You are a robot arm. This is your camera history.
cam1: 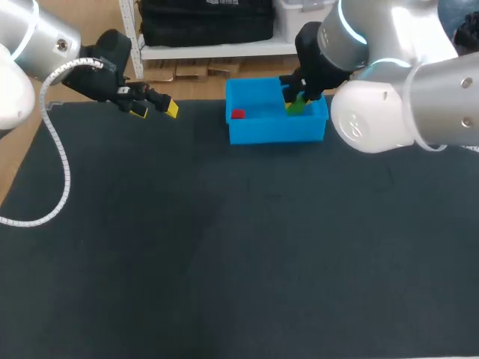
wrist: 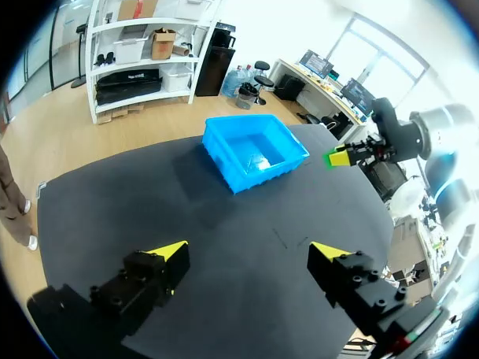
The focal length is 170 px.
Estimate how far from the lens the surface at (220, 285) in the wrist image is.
About 223 mm.
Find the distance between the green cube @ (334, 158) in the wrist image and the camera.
About 246 mm.
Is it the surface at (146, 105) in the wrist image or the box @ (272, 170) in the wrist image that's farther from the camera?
The surface at (146, 105) in the wrist image.
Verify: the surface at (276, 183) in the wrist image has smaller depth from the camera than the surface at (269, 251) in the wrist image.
Nope.
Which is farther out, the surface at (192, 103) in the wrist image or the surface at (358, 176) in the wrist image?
The surface at (192, 103) in the wrist image.
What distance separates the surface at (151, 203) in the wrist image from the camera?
About 268 mm.
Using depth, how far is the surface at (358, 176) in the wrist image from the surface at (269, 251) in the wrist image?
About 622 mm.
